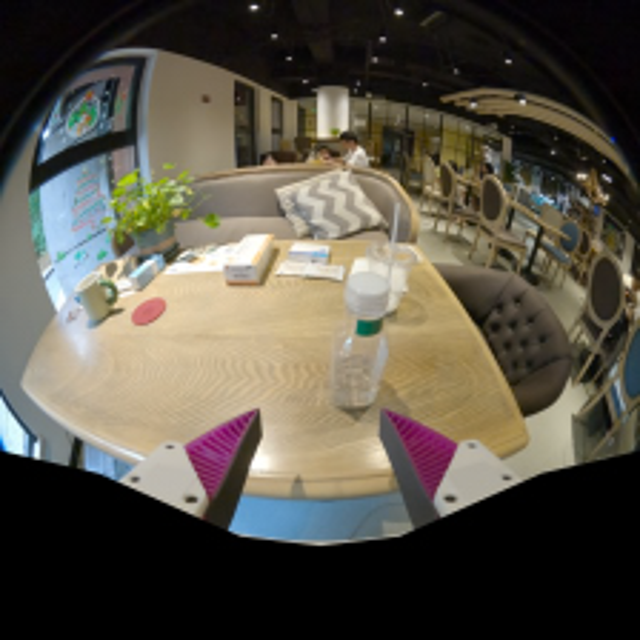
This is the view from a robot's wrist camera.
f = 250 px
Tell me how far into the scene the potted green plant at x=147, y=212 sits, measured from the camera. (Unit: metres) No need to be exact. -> 0.49m
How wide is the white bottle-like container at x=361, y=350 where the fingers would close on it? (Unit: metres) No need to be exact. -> 0.05m
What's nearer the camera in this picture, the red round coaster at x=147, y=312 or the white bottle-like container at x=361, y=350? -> the white bottle-like container
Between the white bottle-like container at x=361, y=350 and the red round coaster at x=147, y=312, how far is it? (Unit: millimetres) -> 448mm
